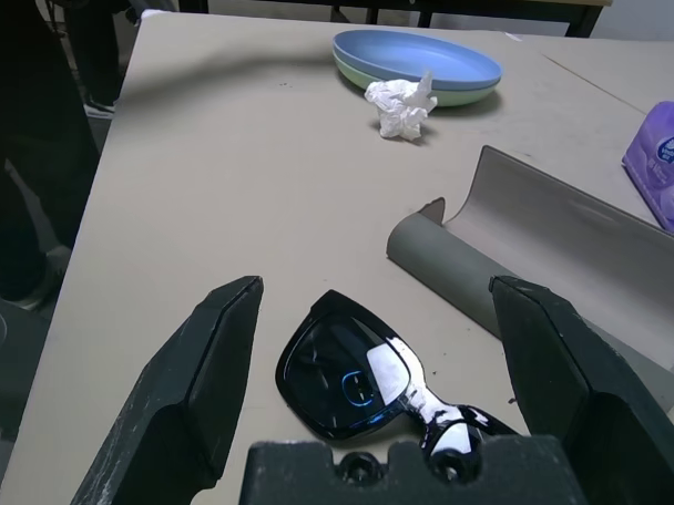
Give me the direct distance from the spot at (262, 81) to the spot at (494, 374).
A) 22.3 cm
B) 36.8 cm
B

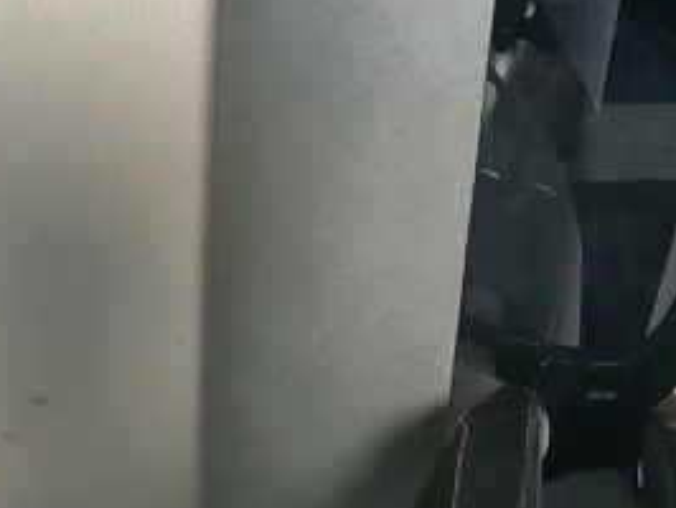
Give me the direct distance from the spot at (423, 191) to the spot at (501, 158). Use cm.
1.2 cm

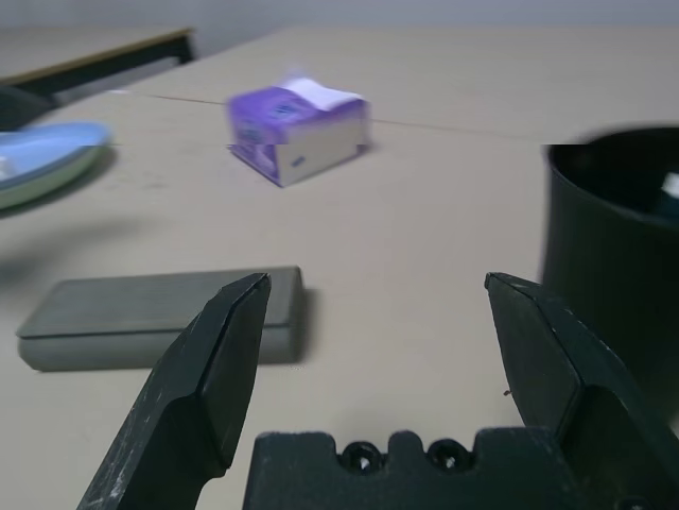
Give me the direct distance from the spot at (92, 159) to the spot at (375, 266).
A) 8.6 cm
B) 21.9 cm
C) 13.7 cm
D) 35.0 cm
D

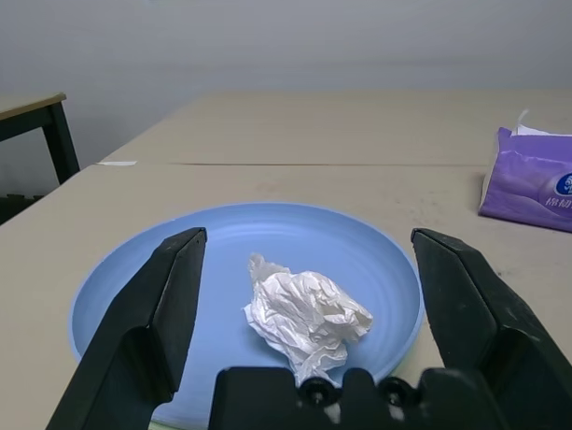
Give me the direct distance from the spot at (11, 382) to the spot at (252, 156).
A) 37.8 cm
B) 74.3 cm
A

